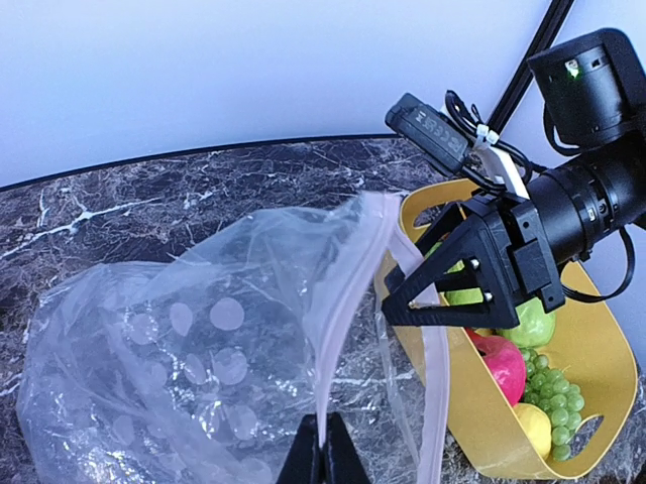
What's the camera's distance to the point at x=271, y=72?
About 446mm.
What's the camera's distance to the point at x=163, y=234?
About 377mm.
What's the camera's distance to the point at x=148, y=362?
About 249mm.
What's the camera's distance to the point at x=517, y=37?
About 518mm.
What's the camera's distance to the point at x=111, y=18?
About 298mm.
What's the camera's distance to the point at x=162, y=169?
About 438mm.
